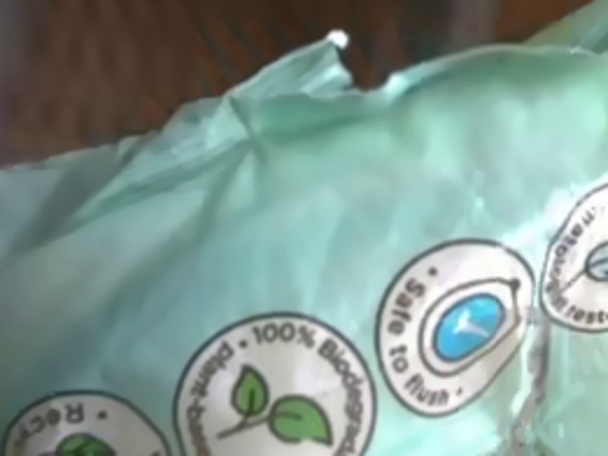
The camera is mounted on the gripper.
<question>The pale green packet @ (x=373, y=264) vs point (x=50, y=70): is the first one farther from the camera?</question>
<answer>nope</answer>
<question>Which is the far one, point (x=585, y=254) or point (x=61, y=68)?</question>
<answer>point (x=61, y=68)</answer>
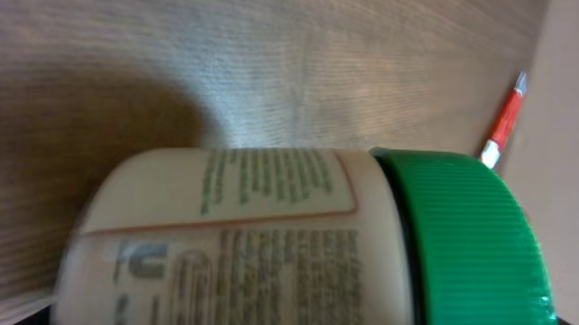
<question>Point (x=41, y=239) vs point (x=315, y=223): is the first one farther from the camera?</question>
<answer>yep</answer>
